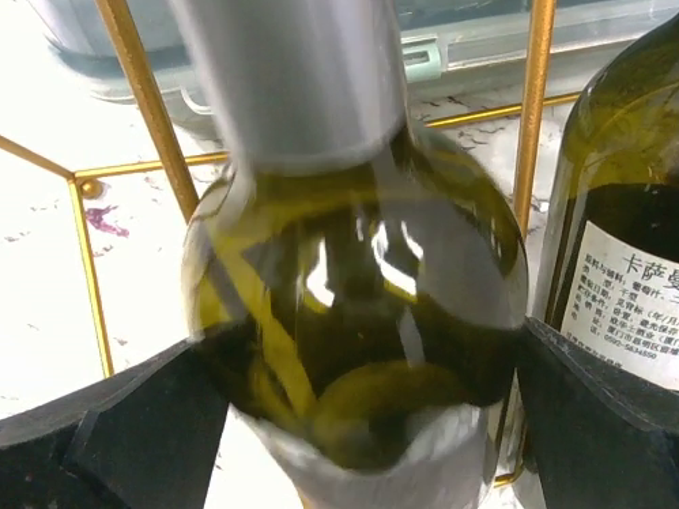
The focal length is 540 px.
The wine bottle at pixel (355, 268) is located 61 mm from the end effector's fingertips.
